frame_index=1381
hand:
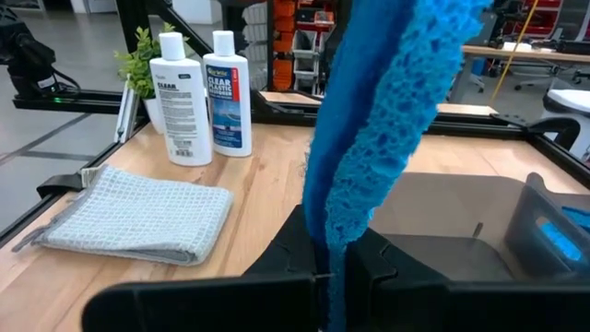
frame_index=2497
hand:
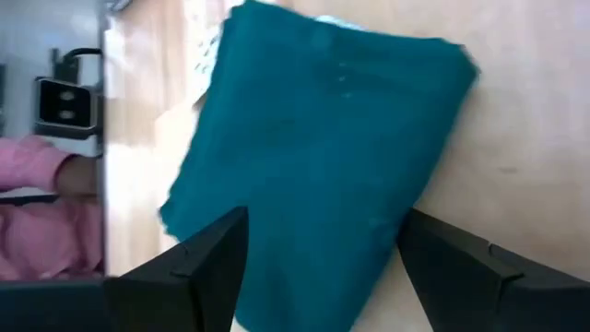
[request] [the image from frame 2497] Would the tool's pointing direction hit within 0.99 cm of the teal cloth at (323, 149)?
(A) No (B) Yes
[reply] A
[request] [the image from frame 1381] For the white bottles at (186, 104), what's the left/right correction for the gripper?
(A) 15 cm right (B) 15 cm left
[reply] B
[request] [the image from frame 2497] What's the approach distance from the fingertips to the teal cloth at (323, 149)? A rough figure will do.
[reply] 1 cm
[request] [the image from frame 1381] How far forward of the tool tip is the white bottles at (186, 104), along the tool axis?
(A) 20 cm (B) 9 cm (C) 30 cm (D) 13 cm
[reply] C
